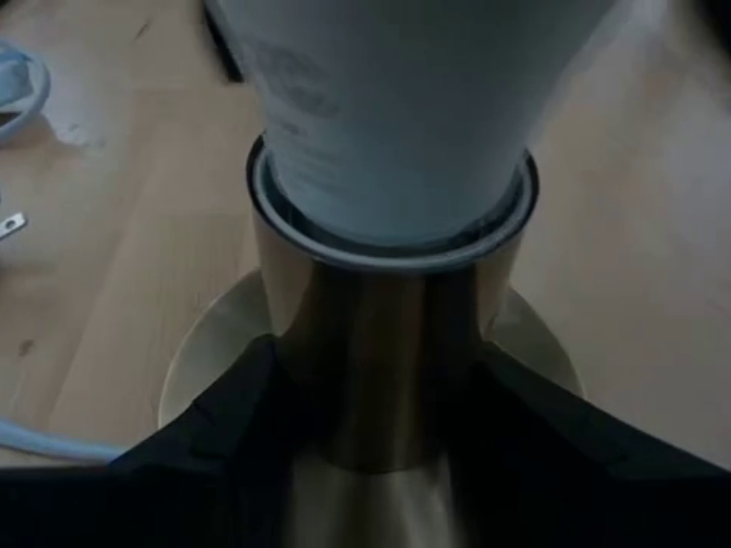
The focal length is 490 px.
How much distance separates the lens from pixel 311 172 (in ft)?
0.208

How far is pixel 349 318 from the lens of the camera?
0.072m

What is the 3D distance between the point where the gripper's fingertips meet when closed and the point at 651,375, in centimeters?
7.1

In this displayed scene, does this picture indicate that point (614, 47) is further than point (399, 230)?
Yes

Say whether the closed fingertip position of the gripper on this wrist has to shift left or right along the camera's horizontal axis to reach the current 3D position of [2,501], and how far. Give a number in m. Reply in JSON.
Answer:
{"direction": "left", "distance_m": 0.029}

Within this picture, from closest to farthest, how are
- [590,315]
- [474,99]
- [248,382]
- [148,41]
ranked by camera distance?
[474,99] < [248,382] < [590,315] < [148,41]

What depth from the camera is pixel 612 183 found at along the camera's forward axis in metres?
0.173

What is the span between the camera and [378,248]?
68mm

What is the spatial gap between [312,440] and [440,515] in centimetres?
2.9

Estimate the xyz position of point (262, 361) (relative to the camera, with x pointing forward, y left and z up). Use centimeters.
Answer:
(8.9, 1.9, -1.6)

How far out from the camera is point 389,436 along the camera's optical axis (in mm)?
91

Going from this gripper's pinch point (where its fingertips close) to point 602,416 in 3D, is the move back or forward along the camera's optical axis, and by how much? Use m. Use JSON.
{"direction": "back", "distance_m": 0.036}

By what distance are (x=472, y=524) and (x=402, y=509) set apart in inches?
0.54

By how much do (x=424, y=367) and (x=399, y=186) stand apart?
0.032 meters

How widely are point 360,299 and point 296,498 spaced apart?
5.1 cm

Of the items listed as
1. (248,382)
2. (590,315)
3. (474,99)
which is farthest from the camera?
(590,315)

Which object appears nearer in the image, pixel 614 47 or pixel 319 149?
pixel 319 149

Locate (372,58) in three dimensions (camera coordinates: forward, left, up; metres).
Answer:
(0.050, -0.001, 0.022)

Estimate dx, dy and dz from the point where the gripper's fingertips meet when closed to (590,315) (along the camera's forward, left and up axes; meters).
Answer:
(0.028, -0.059, 0.009)

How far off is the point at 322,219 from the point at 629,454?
49 mm

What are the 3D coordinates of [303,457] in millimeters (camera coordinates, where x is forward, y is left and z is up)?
(100, 13, -38)

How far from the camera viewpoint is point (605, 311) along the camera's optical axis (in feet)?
0.456

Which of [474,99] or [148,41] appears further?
[148,41]

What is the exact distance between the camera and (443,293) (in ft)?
0.228

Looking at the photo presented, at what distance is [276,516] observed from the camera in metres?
0.082

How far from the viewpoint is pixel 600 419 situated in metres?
0.072

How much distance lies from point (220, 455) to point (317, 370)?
0.025m
